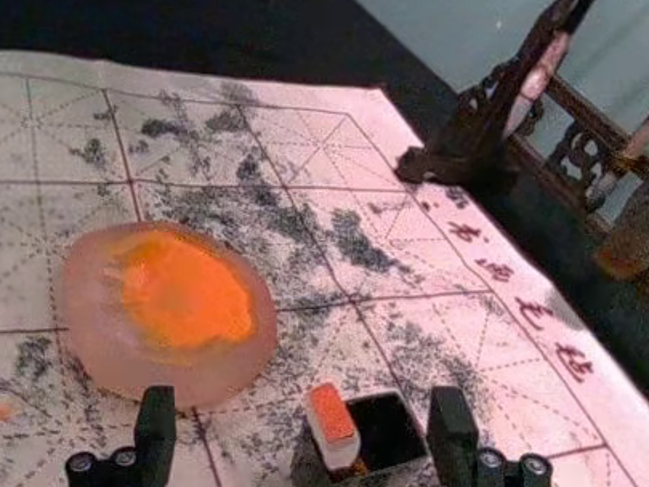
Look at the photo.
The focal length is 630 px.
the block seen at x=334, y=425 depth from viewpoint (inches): 7.5
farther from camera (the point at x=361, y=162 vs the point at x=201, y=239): point at x=361, y=162
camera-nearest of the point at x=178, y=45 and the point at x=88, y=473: point at x=88, y=473
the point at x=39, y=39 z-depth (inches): 16.9
